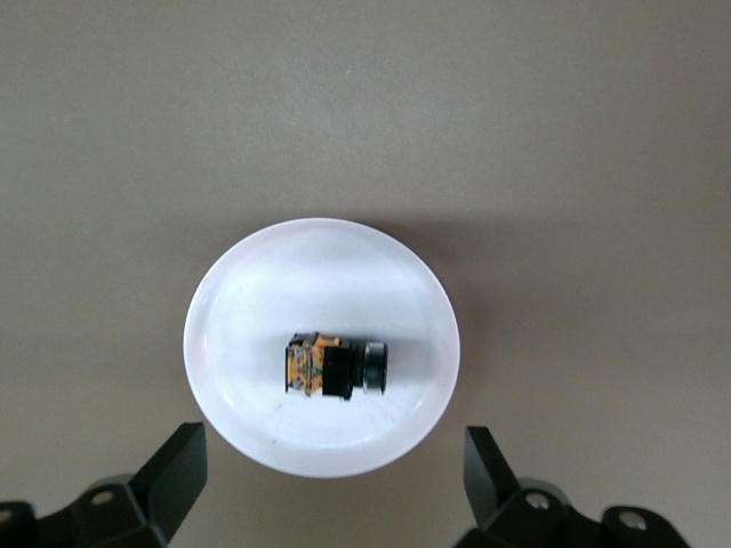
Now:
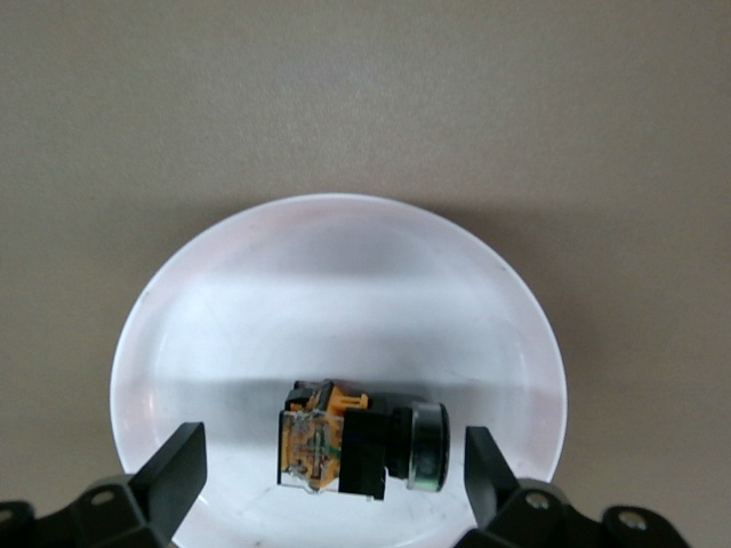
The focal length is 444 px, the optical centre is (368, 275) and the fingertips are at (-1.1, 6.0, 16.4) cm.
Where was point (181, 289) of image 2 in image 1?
[223, 277]
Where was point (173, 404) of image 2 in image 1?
[219, 351]
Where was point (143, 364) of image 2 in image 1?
[201, 325]
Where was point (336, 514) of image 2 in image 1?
[322, 420]
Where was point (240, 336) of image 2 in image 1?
[259, 305]
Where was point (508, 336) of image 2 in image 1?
[424, 301]
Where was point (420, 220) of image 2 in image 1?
[368, 233]
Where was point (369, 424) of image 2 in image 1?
[339, 354]
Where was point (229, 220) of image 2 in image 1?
[251, 236]
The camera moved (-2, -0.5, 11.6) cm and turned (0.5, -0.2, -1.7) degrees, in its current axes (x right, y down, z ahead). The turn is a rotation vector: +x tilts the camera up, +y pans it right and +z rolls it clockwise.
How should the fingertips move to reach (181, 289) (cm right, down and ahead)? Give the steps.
Same point in image 1: (223, 277)
Lens distortion: small
Without the rotation = (223, 277) rotated by (-0.5, 0.2, 1.7) degrees = (225, 277)
Parallax in x = 225 - 181 = 44 px
Pixels from centre = 225 - 368 = -143 px
Depth = (focal length * move right - pixels from centre * move ahead) / parallax = (444 * (-2) - (-143) * 11.6) / 44 = (-888 - (-1658.8)) / 44 = 770.8 / 44 = 17.5 cm
Right of the camera = (x - centre x) * depth / focal length = (181 - 368) * 17.5 / 444 = -7.4 cm
Down from the camera = (y - centre y) * depth / focal length = (289 - 275) * 17.5 / 444 = 0.6 cm
Offset = (right, down, depth) - fingertips = (-7.4, 0.6, 17.5) - (-1.1, 6.0, 16.4) = (-6.3, -5.4, 1.1) cm
Between the fingers? no
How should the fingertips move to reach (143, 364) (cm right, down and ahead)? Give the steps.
Same point in image 1: (201, 325)
Lens distortion: small
Without the rotation = (201, 325) rotated by (-0.5, 0.2, 1.7) degrees = (201, 324)
Parallax in x = 201 - 143 = 58 px
Pixels from centre = 201 - 368 = -167 px
Depth = (focal length * move right - pixels from centre * move ahead) / parallax = (444 * (-2) - (-167) * 11.6) / 58 = (-888 - (-1937.2)) / 58 = 1049.2 / 58 = 18.1 cm
Right of the camera = (x - centre x) * depth / focal length = (143 - 368) * 18.1 / 444 = -9.2 cm
Down from the camera = (y - centre y) * depth / focal length = (364 - 275) * 18.1 / 444 = 3.6 cm
Offset = (right, down, depth) - fingertips = (-9.2, 3.6, 18.1) - (-1.1, 6.0, 16.4) = (-8.1, -2.4, 1.7) cm
Between the fingers? no
